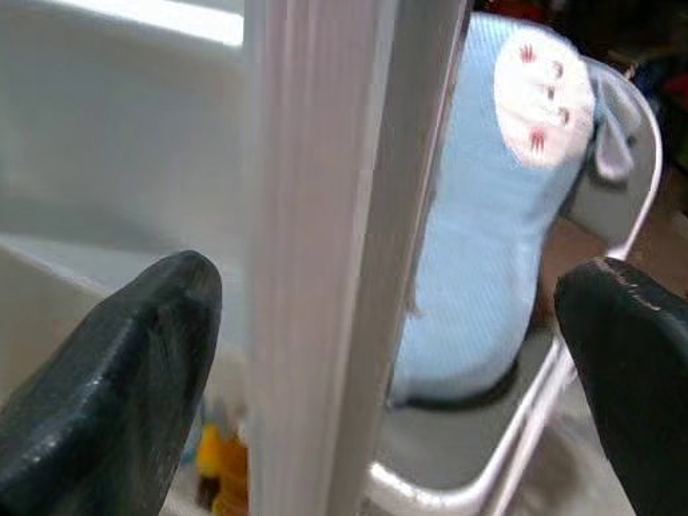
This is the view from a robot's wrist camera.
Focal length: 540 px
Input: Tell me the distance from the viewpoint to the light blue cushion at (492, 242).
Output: Roughly 599 millimeters.
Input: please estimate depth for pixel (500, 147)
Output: Roughly 604 millimeters.
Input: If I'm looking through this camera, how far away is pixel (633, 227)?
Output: Roughly 633 millimeters.
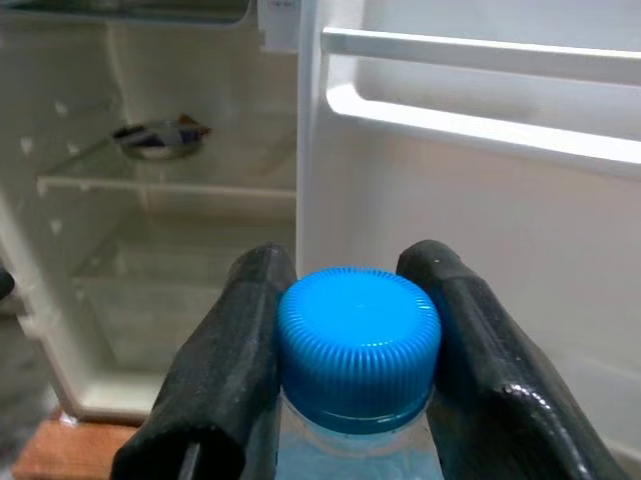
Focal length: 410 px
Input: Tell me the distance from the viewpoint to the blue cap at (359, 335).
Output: Roughly 66 millimeters.
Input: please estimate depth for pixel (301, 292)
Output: Roughly 76 millimeters.
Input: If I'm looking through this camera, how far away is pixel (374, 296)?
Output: Roughly 75 millimeters.
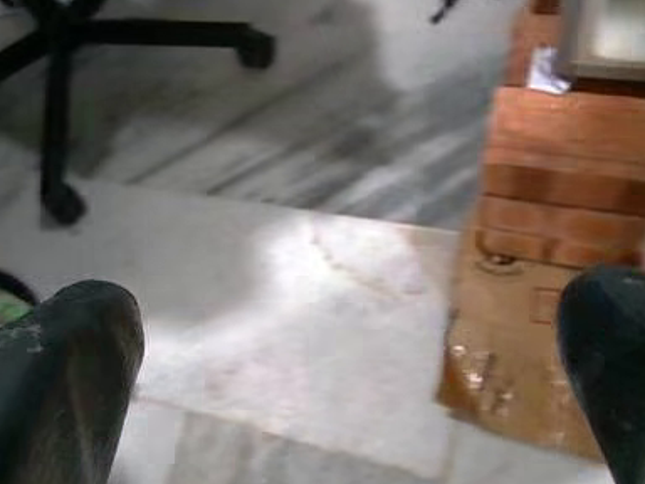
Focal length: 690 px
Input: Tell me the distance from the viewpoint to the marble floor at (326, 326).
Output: Roughly 812 millimeters.
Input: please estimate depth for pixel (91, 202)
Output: Roughly 959 millimeters.
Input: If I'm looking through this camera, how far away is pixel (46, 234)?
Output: Roughly 950 millimeters.
